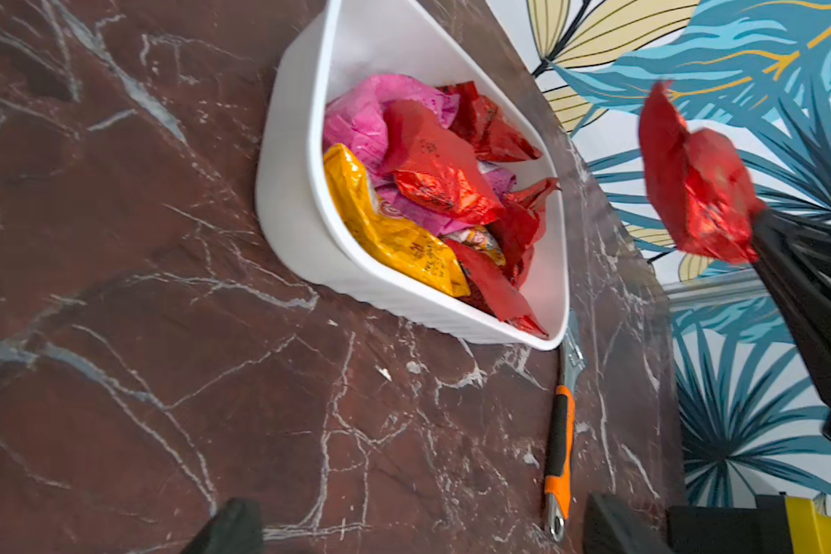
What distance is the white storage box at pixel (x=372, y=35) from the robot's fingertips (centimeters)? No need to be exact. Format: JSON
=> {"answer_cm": 26}
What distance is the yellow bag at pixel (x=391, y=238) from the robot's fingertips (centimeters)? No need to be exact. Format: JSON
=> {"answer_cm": 16}
